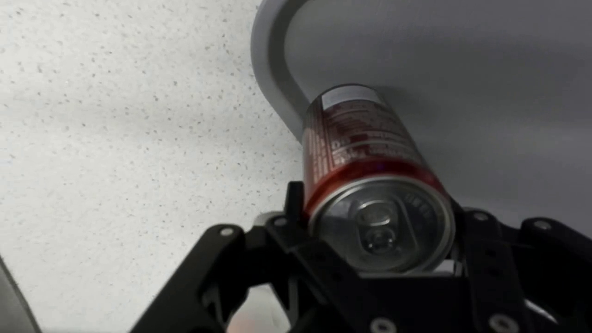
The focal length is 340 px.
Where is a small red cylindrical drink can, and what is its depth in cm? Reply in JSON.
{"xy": [379, 211], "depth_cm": 12.9}
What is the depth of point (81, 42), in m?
0.228
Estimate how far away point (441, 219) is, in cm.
12.8
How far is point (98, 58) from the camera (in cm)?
23.3
